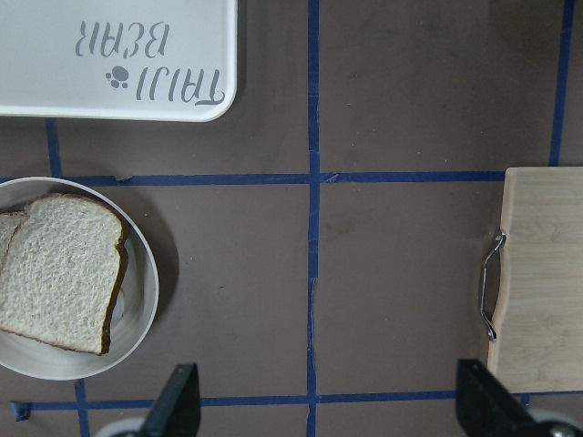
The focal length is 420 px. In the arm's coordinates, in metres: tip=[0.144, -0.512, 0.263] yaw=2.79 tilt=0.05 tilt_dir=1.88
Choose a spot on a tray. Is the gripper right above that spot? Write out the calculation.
Tray: at (130, 59)
Going straight down, the gripper lands at: (298, 242)
Gap right in the image ≈ -0.150 m
Gap up in the image ≈ 0.174 m
Image right, in the arm's axes = (cos(yaw), sin(yaw)) = (cos(2.79), sin(2.79)) = (-0.939, 0.344)
Image up, in the arm's axes = (-sin(yaw), cos(yaw)) = (-0.344, -0.939)
Move = gap right × image right + gap up × image up = -0.150 × (-0.939, 0.344) + 0.174 × (-0.344, -0.939) = (0.081, -0.215) m
Target = tip + move = (0.144, -0.512) + (0.081, -0.215) = (0.225, -0.727) m
Length of the move = √(0.081² + (-0.215)²) = 0.230 m
Lined up (within 0.02 m)? 0.230 ≥ 0.02, so no
